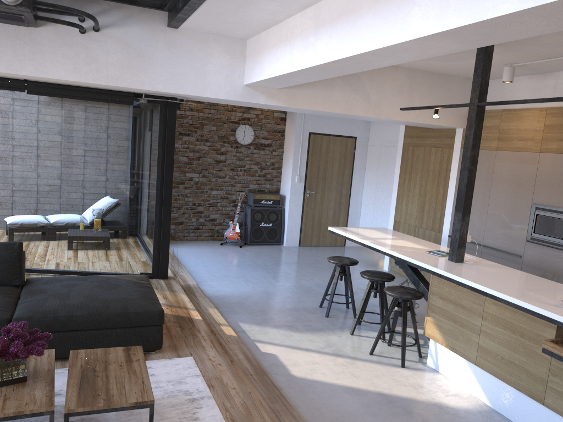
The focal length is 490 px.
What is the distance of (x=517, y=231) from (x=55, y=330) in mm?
4789

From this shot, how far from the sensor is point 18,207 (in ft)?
17.6

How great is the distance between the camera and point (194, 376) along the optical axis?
3352 mm

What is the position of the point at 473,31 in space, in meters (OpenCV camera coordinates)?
(0.90, -0.87, 2.27)

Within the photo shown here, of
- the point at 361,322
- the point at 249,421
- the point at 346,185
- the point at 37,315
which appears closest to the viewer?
the point at 249,421

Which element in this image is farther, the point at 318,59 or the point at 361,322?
the point at 361,322

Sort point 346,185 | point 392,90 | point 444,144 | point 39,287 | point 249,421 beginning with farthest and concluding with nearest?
1. point 346,185
2. point 444,144
3. point 392,90
4. point 39,287
5. point 249,421

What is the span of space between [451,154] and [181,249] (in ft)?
14.6

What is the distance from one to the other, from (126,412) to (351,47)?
261 cm

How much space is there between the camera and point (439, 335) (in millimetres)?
4120

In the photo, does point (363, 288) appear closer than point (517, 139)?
No

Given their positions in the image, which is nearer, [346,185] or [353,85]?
[353,85]

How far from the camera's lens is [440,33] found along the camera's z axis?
236cm

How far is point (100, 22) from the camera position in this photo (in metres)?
4.47

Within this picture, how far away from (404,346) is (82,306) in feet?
8.79

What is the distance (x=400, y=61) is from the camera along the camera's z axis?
10.3ft

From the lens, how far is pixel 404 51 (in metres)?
2.82

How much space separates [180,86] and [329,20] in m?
1.98

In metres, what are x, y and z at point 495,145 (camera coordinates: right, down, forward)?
(2.56, -0.87, 5.83)

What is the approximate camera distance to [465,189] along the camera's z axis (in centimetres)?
436

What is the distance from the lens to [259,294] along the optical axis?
5.99 meters

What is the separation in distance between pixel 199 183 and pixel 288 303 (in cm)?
371

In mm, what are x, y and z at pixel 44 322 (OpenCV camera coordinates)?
(-1613, 710, 3315)
